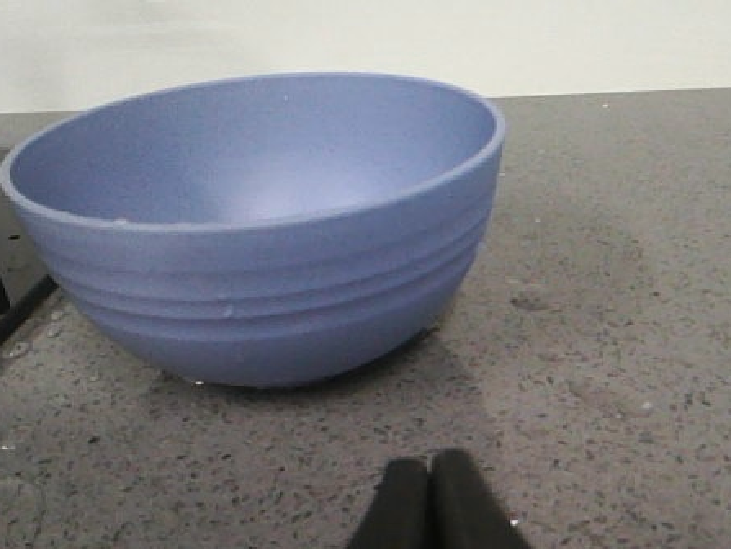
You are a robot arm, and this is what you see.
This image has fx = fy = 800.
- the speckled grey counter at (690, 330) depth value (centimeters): 26
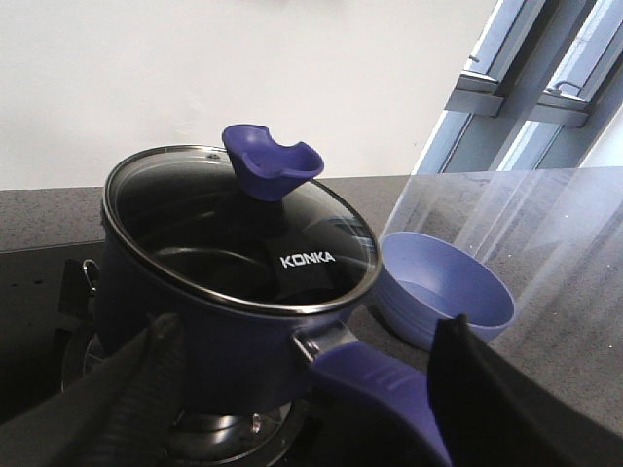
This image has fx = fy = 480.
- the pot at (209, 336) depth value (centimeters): 23
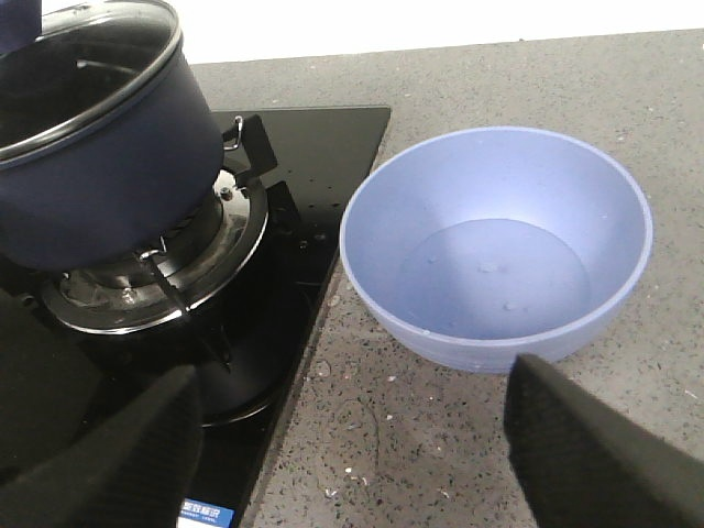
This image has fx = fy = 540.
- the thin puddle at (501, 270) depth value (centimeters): 32
